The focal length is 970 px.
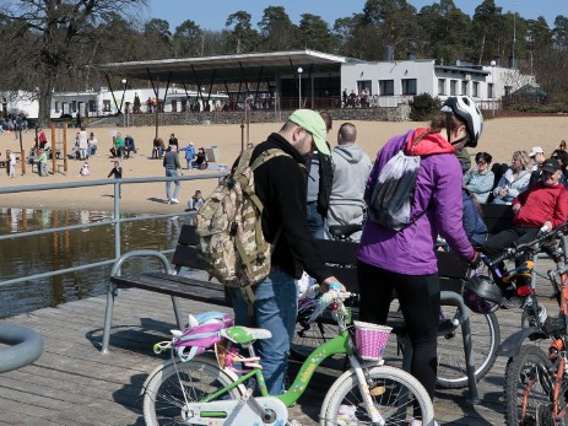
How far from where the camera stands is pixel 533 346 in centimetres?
486

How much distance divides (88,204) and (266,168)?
31.0 m

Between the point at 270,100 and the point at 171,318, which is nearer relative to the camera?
the point at 171,318

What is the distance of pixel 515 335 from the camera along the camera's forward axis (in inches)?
192

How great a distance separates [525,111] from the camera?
2488 inches

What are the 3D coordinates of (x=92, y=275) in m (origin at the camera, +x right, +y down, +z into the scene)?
(-3.31, 1.08, 16.90)

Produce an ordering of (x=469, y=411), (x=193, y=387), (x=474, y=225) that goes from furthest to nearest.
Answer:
(x=474, y=225), (x=469, y=411), (x=193, y=387)

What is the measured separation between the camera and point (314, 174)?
8334 millimetres

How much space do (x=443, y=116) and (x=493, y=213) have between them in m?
5.43

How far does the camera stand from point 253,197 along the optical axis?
189 inches

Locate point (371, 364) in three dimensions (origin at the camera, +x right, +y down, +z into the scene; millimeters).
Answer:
(416, 720, 4649)

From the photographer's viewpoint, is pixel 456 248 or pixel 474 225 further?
pixel 474 225

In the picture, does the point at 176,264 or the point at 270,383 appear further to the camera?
the point at 176,264

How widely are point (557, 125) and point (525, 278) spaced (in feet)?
153

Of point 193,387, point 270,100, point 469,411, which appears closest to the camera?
point 193,387

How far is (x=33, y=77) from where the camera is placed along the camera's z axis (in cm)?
6777

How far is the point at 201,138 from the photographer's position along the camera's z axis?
5592 cm

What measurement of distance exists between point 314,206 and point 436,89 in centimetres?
5533

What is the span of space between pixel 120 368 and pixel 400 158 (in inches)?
116

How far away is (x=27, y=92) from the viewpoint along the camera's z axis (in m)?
72.5

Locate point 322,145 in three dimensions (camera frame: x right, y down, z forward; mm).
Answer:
(192, -340, 4913)

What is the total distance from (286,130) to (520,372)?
65.2 inches

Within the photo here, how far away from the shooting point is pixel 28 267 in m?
18.7
